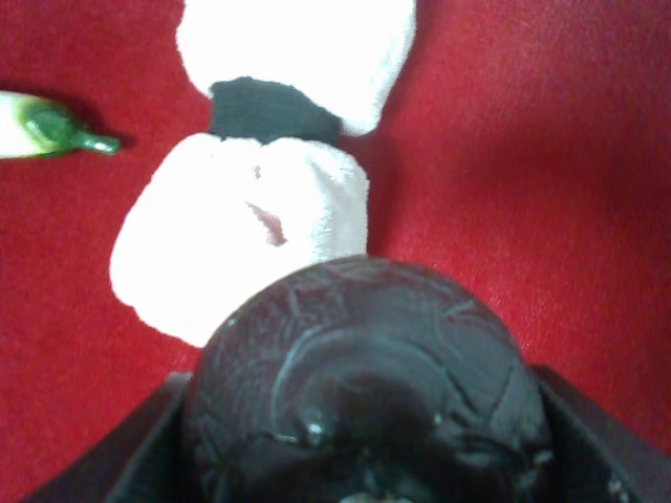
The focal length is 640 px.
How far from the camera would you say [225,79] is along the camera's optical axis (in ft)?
0.90

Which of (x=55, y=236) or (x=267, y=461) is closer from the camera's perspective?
(x=267, y=461)

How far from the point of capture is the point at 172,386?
0.10 m

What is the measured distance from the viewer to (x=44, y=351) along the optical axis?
32.4cm

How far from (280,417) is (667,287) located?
1.023 ft

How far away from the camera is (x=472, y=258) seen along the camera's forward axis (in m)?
0.34

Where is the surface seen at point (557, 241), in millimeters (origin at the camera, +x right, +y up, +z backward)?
(118, 3, -339)

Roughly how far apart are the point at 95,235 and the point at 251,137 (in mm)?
119

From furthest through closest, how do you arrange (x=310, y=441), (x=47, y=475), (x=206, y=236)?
(x=47, y=475) → (x=206, y=236) → (x=310, y=441)

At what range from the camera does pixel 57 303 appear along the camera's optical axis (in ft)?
1.08

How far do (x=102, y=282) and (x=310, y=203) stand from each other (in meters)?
0.14

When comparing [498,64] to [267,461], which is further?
[498,64]

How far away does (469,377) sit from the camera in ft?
0.28

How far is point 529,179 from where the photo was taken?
343 mm

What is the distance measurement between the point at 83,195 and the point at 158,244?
9.9cm

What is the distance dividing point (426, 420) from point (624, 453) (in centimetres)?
2.5

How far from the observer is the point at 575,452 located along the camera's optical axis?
0.290ft

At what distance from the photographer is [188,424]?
9.3 centimetres

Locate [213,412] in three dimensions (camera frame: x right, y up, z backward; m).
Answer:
(-0.017, -0.023, -0.089)

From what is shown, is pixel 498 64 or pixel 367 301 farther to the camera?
pixel 498 64

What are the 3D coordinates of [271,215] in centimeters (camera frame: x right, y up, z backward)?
(-2.4, 1.2, -24.3)

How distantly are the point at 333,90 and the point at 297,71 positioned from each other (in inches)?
0.67

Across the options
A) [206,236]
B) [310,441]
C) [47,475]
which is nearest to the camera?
[310,441]
